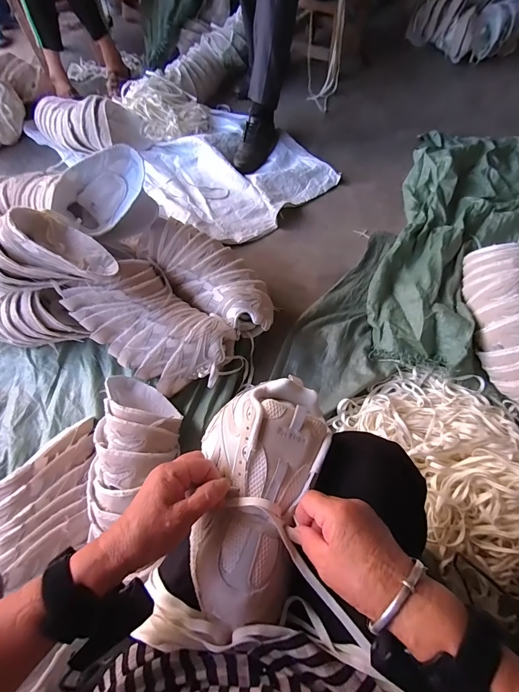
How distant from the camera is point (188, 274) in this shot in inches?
32.99

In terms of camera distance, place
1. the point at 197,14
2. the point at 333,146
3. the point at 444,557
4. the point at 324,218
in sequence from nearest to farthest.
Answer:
the point at 444,557 → the point at 324,218 → the point at 333,146 → the point at 197,14

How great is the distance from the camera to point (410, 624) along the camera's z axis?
9.36 inches

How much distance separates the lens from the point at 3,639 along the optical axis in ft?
0.801

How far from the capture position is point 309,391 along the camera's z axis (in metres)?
0.412

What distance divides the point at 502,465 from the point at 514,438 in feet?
0.316

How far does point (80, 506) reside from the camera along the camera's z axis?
0.658m

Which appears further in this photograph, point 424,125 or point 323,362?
point 424,125

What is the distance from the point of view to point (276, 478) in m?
0.342

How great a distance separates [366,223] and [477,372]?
0.565 metres

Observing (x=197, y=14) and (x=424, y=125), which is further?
(x=197, y=14)

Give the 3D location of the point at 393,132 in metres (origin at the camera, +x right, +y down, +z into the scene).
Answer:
(0.522, -0.830, 1.311)

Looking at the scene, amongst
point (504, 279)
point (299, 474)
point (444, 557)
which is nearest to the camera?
point (299, 474)

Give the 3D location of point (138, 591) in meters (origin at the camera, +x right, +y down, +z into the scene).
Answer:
(-0.113, 0.230, 0.315)

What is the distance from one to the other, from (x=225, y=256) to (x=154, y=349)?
287 mm

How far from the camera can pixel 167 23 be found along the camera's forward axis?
56.84 inches

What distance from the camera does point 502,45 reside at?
4.693ft

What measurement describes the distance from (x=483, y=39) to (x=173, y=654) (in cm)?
218.0

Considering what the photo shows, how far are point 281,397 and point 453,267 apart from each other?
0.770 metres

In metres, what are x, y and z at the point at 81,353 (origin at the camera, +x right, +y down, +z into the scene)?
(-0.494, 0.019, 0.932)

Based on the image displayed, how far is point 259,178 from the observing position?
1.169 metres

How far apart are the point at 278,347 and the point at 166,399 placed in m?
0.313

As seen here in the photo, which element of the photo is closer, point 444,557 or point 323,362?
point 444,557
